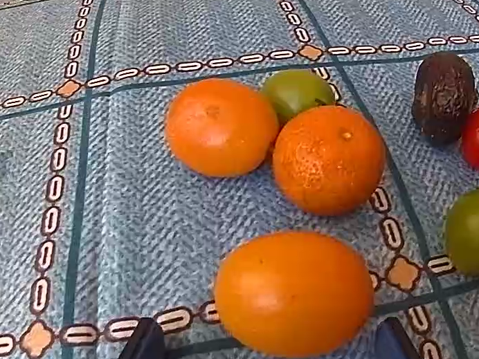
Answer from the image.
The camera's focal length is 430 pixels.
Which way along the image's horizontal axis does the dark avocado need to go to meet the smooth orange near (293, 292)? Reply with left or right. -> left
Is the width of the smooth orange near (293, 292) over 8 cm? -> no
What camera-frame translation would place the green tomato near (297, 90) exactly where the smooth orange near (293, 292) is (left/right, up/down, forward/back)? -> left 0.5 cm, down 6.9 cm and back 5.5 cm
To head to the smooth orange near (293, 292), should the dark avocado move down or up in the image? -> down
